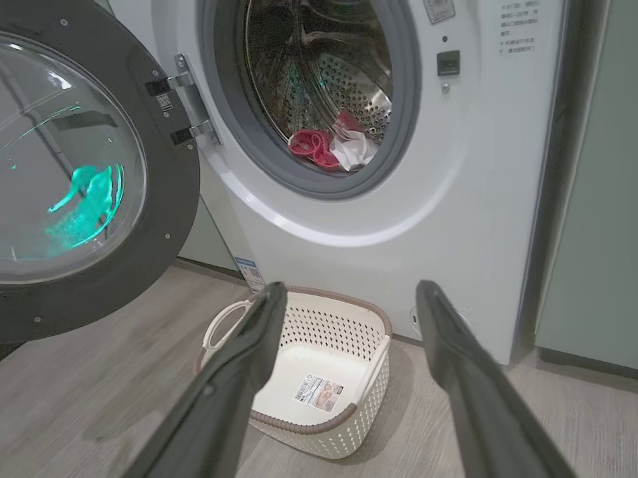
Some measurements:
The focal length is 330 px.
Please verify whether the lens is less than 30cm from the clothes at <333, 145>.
no
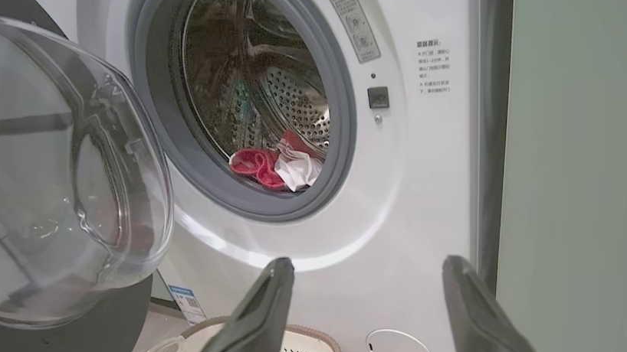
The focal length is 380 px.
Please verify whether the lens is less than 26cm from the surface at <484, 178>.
no
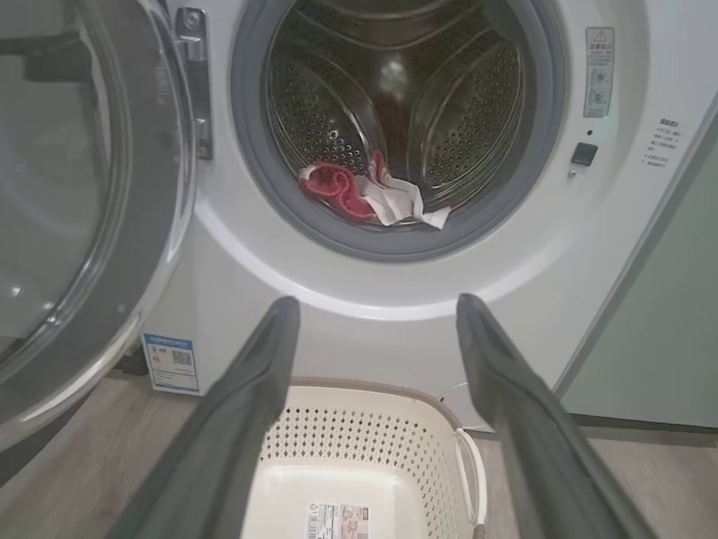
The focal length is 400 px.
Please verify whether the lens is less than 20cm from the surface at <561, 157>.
no
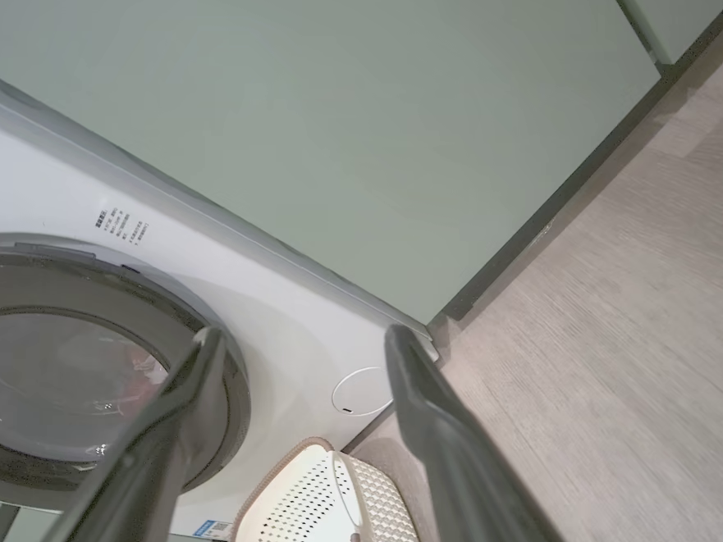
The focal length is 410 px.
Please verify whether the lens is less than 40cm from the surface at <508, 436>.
no
